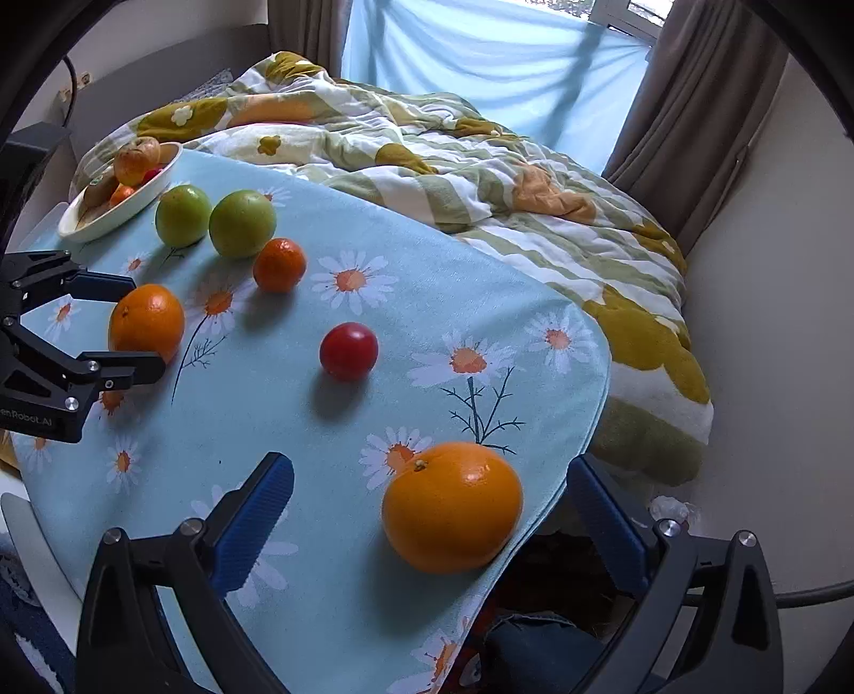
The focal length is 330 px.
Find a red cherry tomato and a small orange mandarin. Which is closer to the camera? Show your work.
Red cherry tomato: at (348, 348), depth ≈ 16.6 cm
Small orange mandarin: at (452, 507), depth ≈ 10.7 cm
Depths: 10.7 < 16.6
Closer to the camera: small orange mandarin
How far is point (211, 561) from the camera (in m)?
0.057
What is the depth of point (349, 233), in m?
0.246
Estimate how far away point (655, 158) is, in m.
0.772
